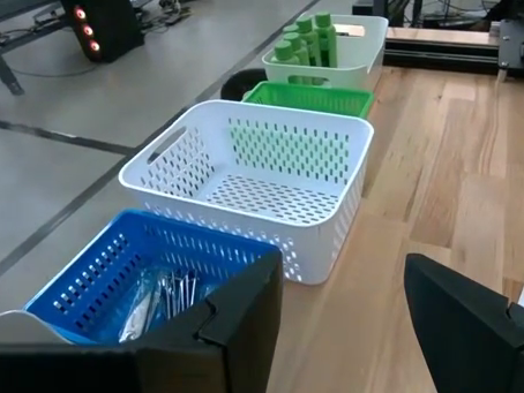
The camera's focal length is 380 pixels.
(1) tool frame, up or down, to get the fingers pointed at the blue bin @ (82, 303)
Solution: Down
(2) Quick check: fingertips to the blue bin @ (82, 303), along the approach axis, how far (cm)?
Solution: Roughly 15.1 cm
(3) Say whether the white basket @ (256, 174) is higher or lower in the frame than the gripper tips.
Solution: Higher
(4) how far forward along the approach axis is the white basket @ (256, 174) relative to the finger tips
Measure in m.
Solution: Roughly 0.326 m
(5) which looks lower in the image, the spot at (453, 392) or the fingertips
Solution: The spot at (453, 392)
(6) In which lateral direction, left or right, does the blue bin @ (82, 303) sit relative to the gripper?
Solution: Left
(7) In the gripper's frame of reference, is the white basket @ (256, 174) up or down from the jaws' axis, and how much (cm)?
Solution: Down by 5.4 cm
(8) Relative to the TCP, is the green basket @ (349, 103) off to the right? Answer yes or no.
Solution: Yes
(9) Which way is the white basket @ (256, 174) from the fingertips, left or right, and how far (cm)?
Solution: Left by 7.7 cm
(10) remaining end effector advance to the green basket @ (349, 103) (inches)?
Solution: Roughly 14.9 in
